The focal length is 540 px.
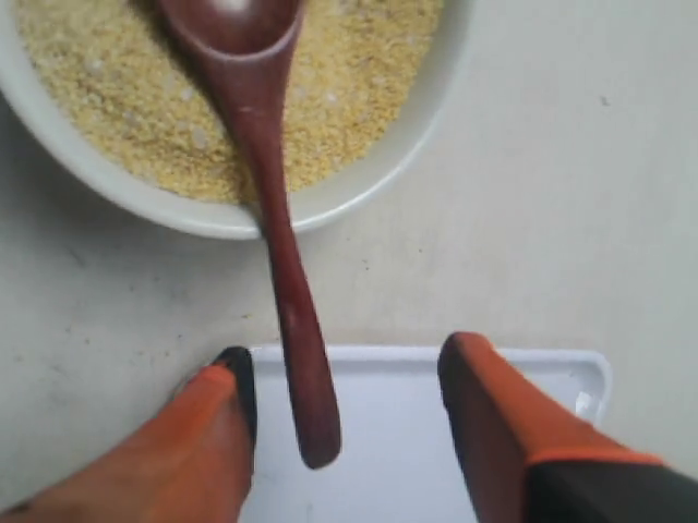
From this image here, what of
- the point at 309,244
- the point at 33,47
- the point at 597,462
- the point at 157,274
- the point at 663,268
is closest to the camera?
the point at 597,462

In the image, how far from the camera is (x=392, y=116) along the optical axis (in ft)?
0.538

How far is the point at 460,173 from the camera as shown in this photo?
0.242m

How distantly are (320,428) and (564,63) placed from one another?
200mm

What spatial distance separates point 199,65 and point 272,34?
19mm

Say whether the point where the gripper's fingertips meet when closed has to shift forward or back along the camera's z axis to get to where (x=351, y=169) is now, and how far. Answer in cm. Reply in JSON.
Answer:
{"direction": "forward", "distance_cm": 3.9}

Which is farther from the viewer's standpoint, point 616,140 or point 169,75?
point 616,140

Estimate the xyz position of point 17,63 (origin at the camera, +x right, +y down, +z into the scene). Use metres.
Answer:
(-0.067, -0.036, 0.110)

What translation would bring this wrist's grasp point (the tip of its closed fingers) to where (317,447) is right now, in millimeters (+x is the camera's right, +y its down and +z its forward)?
(-10, 29, 41)

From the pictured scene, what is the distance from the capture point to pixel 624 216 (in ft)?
1.002

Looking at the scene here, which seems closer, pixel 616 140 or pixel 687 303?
pixel 616 140

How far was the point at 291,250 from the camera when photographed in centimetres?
14.4

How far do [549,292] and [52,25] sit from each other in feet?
0.844

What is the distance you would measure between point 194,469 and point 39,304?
0.123m

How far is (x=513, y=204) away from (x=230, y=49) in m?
0.175

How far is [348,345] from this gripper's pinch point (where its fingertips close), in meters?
0.106

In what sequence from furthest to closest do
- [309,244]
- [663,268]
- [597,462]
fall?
[663,268]
[309,244]
[597,462]

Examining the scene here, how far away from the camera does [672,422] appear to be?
15.48 inches

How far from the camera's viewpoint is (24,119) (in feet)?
0.363

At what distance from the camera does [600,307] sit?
0.316m

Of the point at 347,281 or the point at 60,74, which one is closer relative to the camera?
the point at 60,74

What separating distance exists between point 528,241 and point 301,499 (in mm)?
164

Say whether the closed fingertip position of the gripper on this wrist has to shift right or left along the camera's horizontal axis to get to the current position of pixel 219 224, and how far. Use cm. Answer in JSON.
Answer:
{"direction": "left", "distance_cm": 3.4}

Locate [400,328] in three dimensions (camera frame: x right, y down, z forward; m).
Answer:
(0.025, 0.041, 0.248)

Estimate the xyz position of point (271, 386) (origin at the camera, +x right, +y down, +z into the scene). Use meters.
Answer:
(-0.032, 0.061, 0.222)

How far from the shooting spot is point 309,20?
147 mm

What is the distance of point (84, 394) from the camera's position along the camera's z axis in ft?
0.616
